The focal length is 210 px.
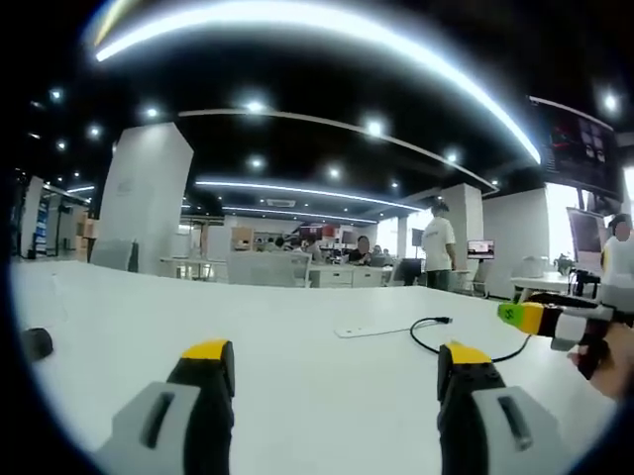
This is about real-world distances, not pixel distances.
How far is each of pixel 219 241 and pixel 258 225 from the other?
3640mm

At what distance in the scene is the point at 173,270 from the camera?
8.113 ft

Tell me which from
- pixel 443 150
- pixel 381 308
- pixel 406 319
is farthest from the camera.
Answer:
pixel 443 150

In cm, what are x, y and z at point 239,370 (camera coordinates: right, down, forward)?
(-13.4, 18.5, 24.2)

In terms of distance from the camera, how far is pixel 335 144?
11.525 feet

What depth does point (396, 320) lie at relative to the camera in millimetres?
535

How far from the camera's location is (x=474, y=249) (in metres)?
3.451

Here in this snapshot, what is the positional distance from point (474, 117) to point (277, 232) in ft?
17.332

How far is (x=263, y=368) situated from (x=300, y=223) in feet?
18.807

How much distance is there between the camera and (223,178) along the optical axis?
4.704 metres

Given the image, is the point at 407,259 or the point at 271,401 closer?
the point at 271,401

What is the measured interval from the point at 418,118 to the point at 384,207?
3626 millimetres

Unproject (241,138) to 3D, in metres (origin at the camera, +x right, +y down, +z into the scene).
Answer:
(-1.630, -1.912, 3.173)

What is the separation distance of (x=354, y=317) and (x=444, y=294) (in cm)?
62.0

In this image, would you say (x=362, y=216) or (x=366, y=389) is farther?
(x=362, y=216)

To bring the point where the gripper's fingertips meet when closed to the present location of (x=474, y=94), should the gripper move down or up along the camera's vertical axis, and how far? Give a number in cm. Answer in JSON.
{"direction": "up", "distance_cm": 158.6}

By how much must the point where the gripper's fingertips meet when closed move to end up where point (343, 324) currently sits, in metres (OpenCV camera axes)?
(0.032, 0.152, 0.376)

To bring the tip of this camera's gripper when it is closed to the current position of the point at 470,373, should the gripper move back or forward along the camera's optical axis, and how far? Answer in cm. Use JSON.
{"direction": "back", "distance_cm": 5.3}

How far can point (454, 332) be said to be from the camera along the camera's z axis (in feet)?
1.348

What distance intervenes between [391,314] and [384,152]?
3.696 m

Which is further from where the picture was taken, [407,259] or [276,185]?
[276,185]

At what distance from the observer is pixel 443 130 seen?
8.445 ft

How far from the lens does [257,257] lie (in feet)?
3.769

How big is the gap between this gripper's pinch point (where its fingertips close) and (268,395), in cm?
17.1

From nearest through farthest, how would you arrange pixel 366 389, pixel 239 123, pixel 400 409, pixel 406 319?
pixel 400 409
pixel 366 389
pixel 406 319
pixel 239 123

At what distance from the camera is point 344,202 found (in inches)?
225.92

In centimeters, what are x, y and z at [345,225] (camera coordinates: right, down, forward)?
(40.1, -54.7, 608.5)
